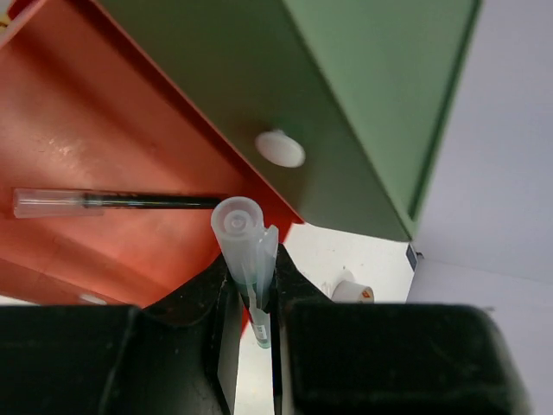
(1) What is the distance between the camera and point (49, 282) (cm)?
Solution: ~17.9 centimeters
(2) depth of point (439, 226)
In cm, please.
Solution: ~82.3 centimeters
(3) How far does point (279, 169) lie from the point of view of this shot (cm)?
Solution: ~17.6 centimeters
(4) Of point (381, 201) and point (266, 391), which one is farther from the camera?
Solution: Point (266, 391)
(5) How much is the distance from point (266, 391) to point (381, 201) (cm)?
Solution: ~40.3 centimeters
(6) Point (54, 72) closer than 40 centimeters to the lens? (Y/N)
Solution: Y
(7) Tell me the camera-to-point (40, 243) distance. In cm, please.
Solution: ~17.5 centimeters
